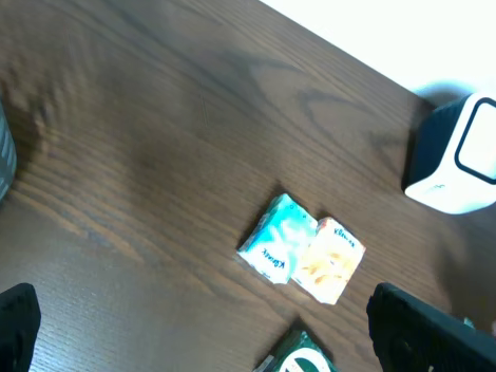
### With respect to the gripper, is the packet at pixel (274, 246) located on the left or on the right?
The answer is right.

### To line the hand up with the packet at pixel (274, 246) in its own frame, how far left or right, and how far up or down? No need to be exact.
It's 7 cm right and 13 cm down in the gripper's frame.

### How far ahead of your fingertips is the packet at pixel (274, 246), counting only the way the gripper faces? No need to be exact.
20 cm.

